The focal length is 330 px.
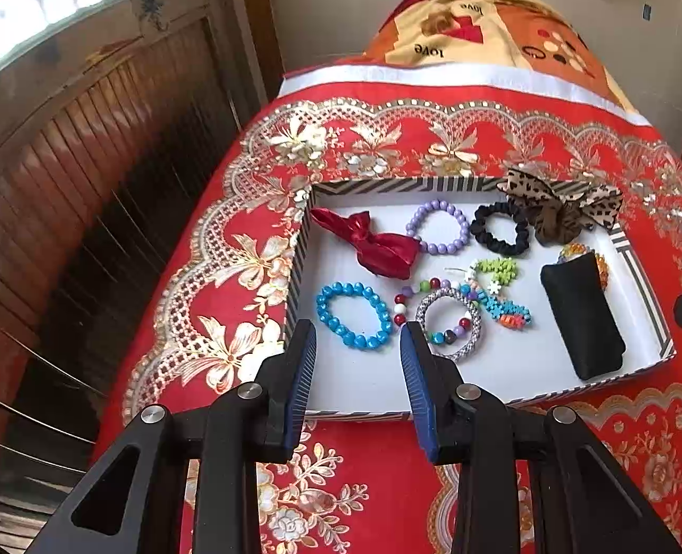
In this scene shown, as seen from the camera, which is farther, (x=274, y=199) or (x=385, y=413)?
(x=274, y=199)

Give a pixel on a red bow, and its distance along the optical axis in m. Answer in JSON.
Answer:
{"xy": [374, 247], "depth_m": 0.266}

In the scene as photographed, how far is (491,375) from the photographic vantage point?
22.5 centimetres

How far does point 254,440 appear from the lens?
7.0cm

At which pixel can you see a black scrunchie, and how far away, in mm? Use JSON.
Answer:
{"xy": [499, 230], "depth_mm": 305}

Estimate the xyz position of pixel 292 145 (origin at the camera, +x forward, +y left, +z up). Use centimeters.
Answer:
(43.6, 7.1, 18.7)

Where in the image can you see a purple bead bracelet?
[437,228]

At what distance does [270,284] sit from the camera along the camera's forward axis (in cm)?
30.3

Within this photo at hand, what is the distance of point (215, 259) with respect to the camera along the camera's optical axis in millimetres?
330

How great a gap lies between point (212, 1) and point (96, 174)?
43.8 cm

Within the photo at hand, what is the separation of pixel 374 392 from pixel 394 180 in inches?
8.02

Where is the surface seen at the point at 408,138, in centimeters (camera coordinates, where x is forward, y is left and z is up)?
(40.6, -9.0, 18.6)

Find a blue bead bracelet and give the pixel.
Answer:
[353, 316]

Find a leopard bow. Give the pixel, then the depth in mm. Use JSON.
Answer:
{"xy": [561, 205], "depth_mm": 269}

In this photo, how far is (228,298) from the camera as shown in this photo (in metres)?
0.299

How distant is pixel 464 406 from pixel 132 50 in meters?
0.539

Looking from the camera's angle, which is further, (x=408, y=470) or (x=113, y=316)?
(x=113, y=316)

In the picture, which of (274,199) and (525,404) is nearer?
(525,404)

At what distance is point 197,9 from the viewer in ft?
1.347

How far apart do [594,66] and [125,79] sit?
87.0 centimetres

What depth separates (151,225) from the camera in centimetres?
45.1

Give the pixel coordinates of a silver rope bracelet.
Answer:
(448, 331)

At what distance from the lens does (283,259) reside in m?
0.319
